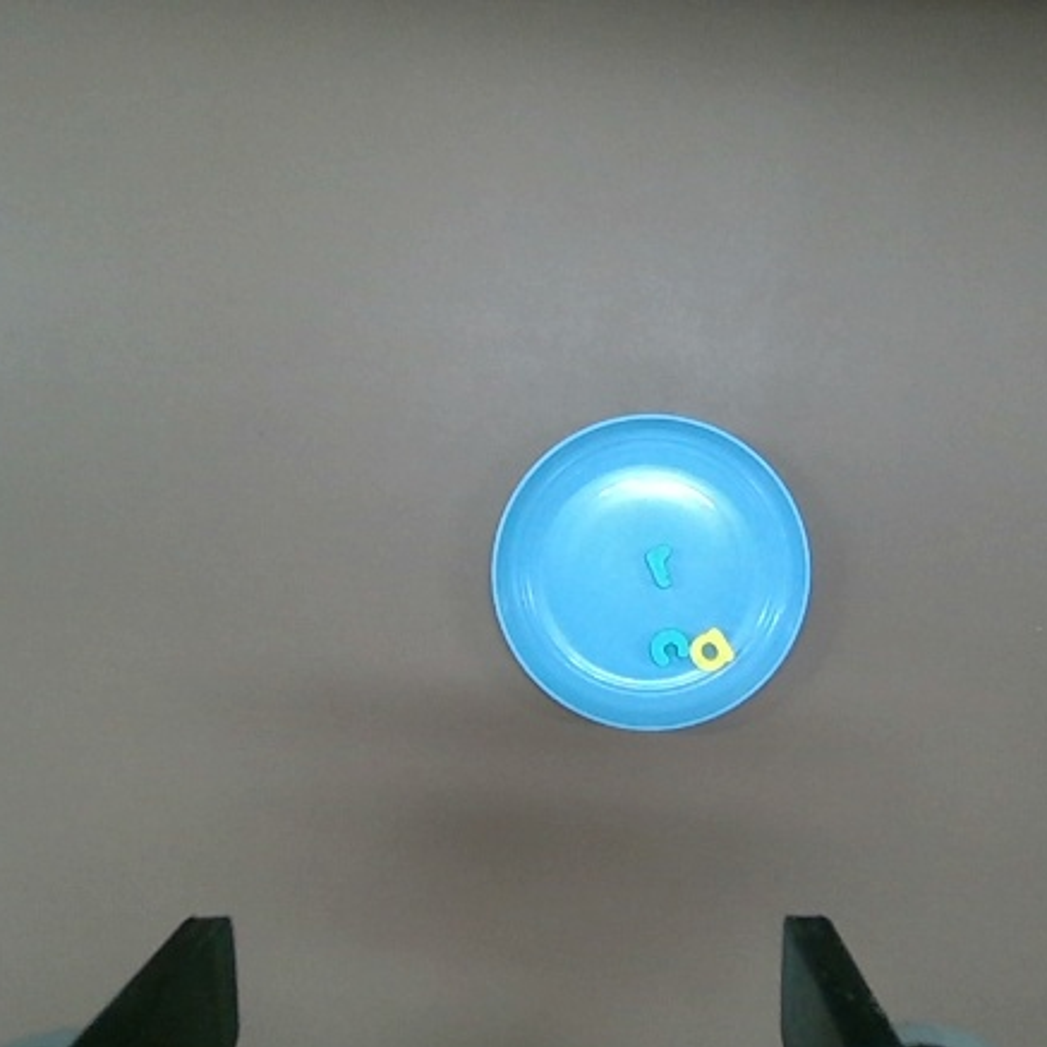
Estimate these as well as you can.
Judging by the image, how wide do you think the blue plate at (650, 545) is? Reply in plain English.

Side to side, the width of the blue plate at (650, 545) is about 19.5cm.

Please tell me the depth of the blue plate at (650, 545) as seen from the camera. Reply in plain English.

The distance between the lens and the blue plate at (650, 545) is 59.5cm.

